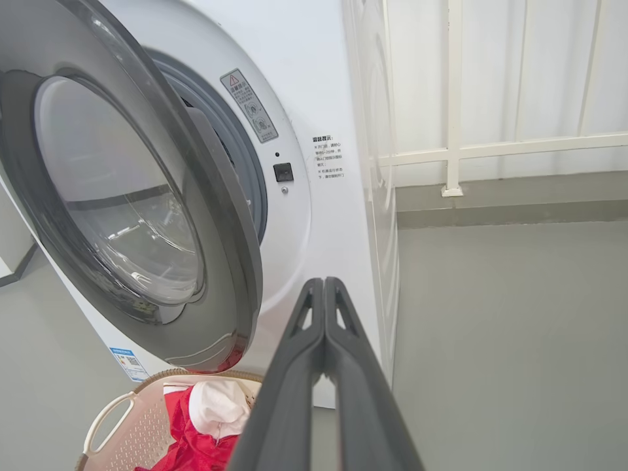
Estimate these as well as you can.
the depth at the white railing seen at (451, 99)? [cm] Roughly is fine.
The estimated depth of the white railing seen at (451, 99) from the camera is 90 centimetres.
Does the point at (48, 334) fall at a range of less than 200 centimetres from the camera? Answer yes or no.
yes
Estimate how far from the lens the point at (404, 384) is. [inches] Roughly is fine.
Relative to the camera, the point at (404, 384) sits at a depth of 22 inches.
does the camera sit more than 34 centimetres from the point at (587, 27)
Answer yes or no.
yes
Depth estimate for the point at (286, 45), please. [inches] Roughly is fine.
Looking through the camera, the point at (286, 45) is about 11 inches away.
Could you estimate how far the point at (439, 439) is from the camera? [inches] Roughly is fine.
The distance between the lens and the point at (439, 439) is 18 inches.
